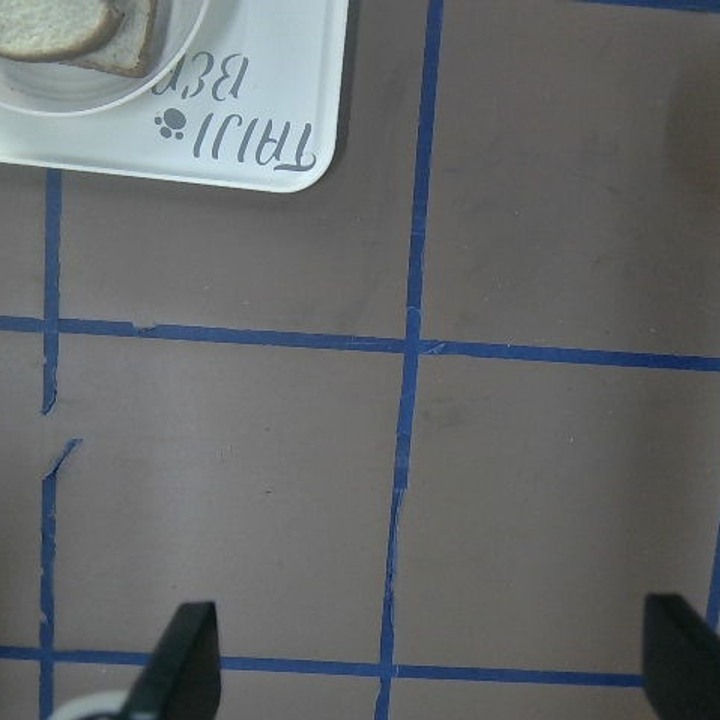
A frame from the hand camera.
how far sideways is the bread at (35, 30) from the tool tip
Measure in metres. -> Left by 0.214 m
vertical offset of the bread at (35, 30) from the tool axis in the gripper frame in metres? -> Up by 0.224 m
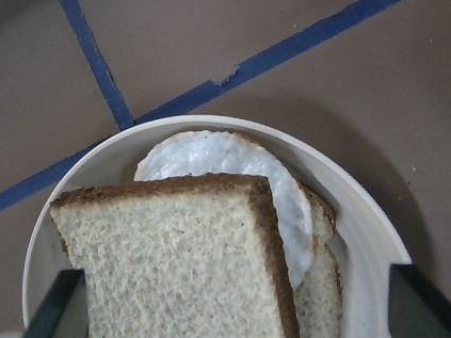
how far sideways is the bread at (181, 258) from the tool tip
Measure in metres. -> Left by 0.019 m
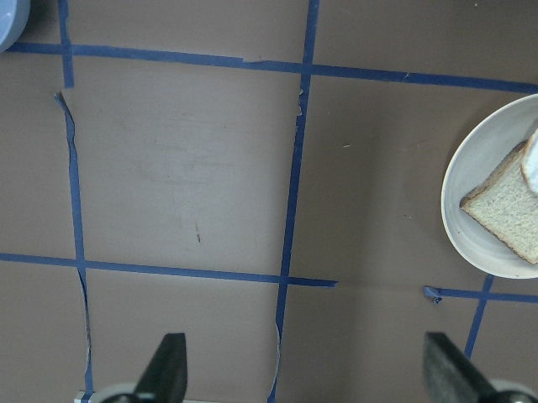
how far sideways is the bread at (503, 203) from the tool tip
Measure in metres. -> Right by 0.229 m
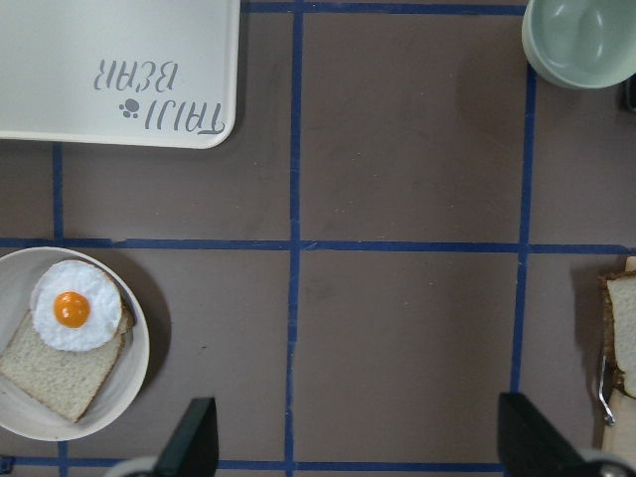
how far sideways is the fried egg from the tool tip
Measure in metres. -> Left by 0.251 m
